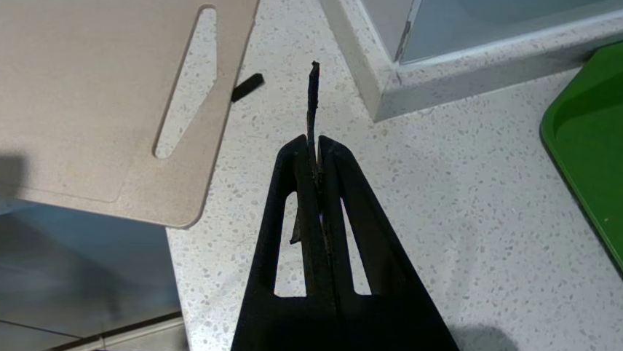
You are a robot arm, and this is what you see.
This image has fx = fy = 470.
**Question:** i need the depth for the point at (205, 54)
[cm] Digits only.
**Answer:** 37.6

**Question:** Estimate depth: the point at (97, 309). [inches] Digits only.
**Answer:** 31.8

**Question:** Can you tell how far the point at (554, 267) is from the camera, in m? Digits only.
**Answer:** 0.329

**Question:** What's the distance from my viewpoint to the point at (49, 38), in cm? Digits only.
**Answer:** 37.5

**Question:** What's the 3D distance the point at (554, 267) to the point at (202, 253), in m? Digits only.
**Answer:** 0.238

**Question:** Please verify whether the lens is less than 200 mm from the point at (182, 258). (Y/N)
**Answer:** N

